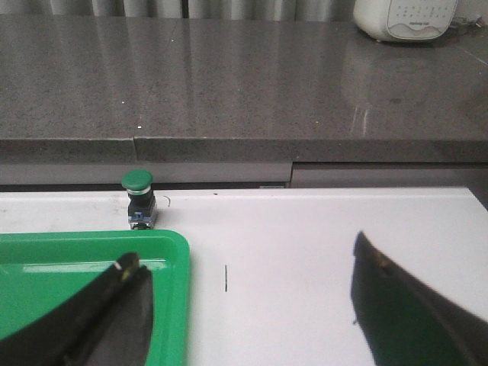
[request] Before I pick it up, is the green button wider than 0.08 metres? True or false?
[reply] false
